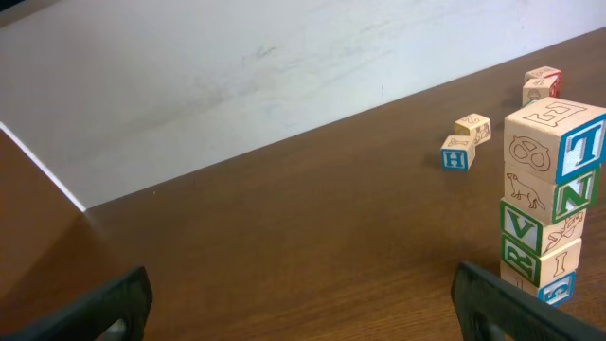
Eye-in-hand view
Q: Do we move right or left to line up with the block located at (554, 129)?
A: right
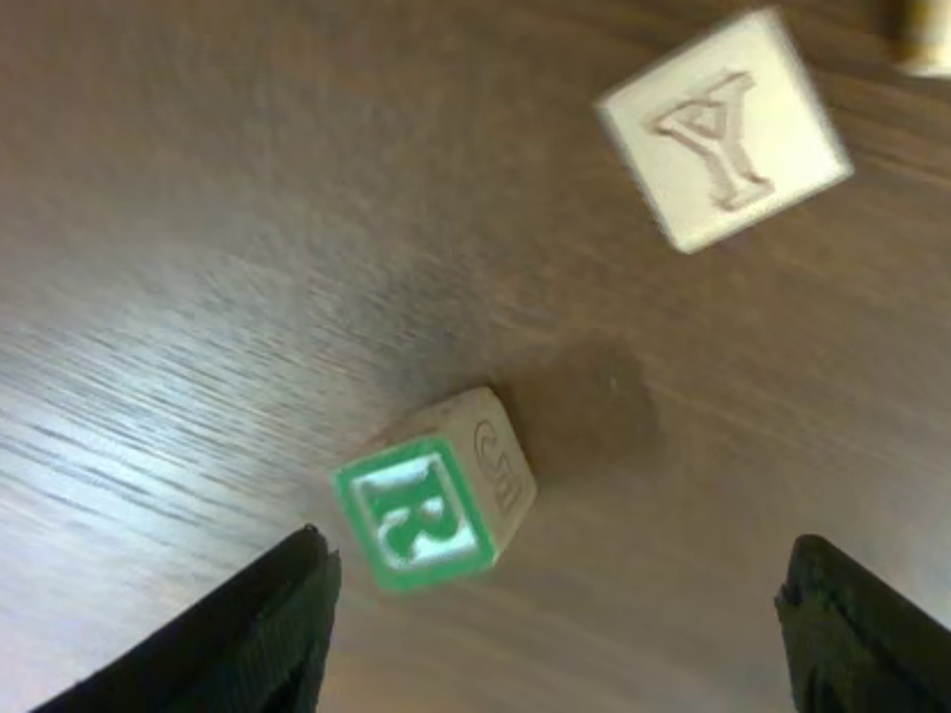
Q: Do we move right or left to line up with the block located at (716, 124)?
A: right
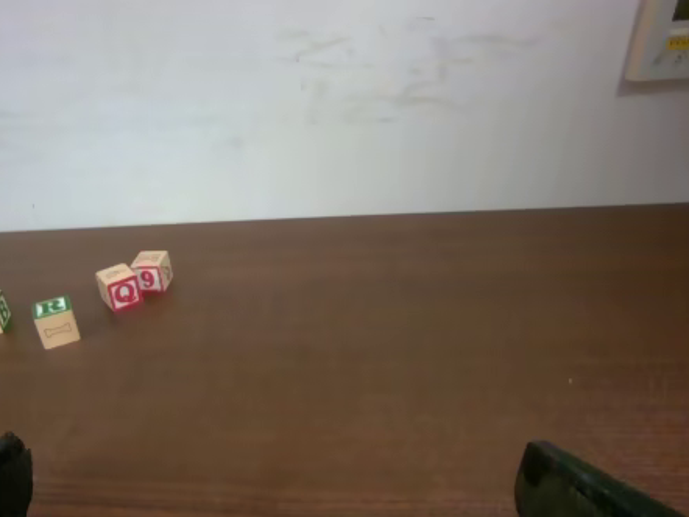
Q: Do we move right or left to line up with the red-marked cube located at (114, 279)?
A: left
